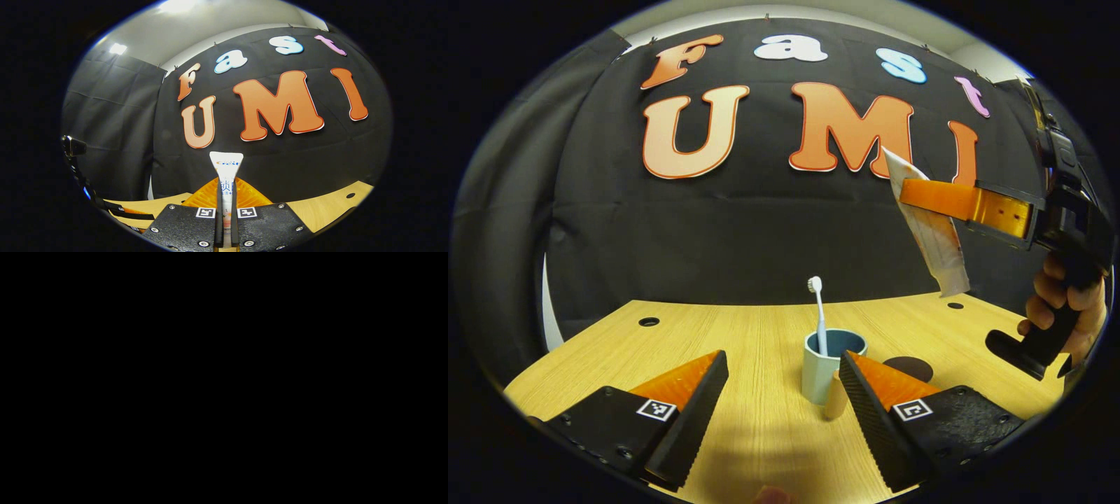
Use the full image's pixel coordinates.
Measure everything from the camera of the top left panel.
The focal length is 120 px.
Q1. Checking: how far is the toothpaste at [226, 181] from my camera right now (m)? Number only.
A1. 0.123

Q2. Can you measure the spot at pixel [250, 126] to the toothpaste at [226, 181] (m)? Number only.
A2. 0.364

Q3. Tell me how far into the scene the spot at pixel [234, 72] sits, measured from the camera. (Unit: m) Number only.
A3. 0.542

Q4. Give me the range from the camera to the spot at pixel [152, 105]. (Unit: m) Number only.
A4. 0.810

